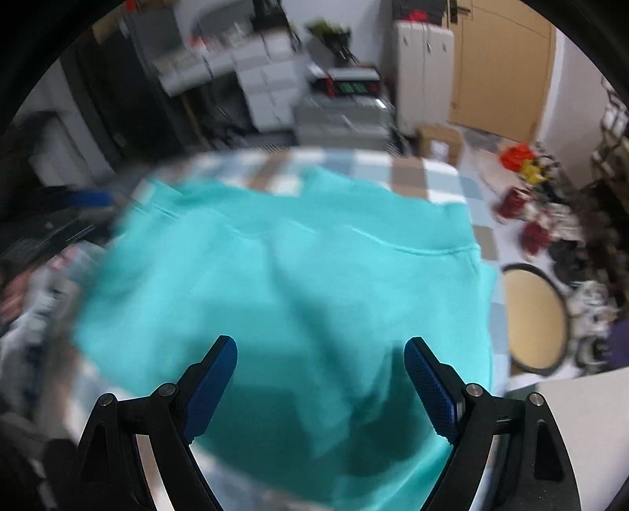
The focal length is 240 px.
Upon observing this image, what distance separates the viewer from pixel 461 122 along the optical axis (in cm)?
126.1

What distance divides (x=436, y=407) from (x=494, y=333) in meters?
0.19

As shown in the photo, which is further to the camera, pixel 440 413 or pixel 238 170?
pixel 238 170

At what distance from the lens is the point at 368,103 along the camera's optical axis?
834 mm

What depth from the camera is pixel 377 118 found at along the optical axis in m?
0.89

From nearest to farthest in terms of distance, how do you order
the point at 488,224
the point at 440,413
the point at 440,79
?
the point at 440,413 < the point at 488,224 < the point at 440,79

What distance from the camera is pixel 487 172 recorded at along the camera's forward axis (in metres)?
0.99

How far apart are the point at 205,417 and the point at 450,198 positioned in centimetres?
38.2

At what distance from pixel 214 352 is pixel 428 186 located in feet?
1.20

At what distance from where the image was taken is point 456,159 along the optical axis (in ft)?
3.19

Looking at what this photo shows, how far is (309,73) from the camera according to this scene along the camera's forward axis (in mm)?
1013

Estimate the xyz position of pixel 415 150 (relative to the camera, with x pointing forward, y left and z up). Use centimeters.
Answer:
(105.7, -47.3, 59.9)

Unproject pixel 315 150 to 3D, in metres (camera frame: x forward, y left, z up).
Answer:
(0.430, 0.013, 0.229)

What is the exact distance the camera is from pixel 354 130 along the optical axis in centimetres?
97.0

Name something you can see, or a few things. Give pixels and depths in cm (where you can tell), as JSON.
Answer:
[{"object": "worktop", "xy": [416, 177], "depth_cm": 35.6}, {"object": "sweater", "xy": [298, 283]}, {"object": "round tan stool", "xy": [530, 318]}, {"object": "cardboard box", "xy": [440, 143], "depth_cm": 92.9}]

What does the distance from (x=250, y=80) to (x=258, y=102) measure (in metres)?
0.15

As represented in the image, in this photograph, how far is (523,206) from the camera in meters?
0.70

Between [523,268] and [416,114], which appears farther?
[416,114]
